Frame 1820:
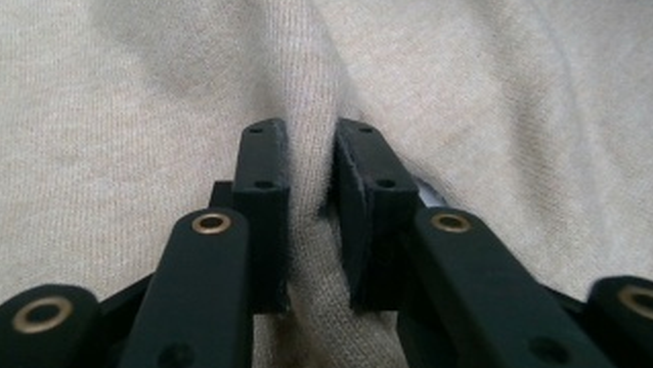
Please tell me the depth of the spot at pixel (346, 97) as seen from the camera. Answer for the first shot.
12.2 centimeters

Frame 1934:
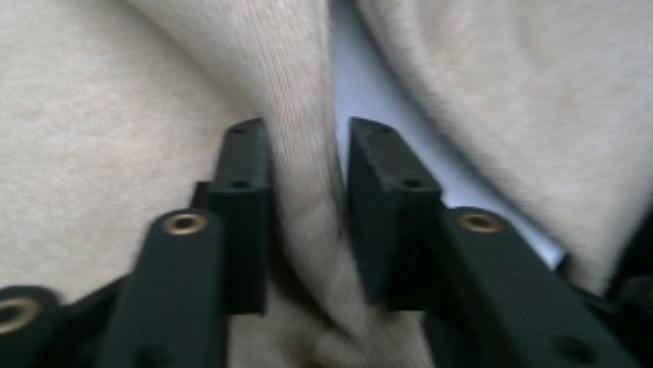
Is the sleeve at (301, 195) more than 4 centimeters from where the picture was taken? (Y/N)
Y

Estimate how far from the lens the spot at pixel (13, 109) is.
12.2 centimeters

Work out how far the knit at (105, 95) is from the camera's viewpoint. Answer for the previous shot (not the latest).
12.7 centimeters

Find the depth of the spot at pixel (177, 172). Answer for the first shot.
11.1 centimeters

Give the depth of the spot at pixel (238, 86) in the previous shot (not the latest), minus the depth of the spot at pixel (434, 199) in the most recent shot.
3.8 centimeters

